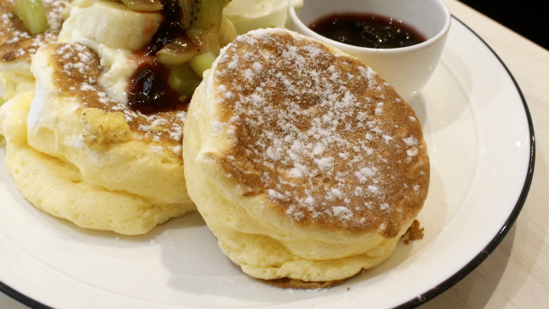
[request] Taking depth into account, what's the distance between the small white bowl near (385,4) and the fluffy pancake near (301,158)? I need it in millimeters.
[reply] 132 mm.
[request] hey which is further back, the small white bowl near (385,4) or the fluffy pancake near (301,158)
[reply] The small white bowl.
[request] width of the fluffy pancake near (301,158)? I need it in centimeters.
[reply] 9.7 cm.
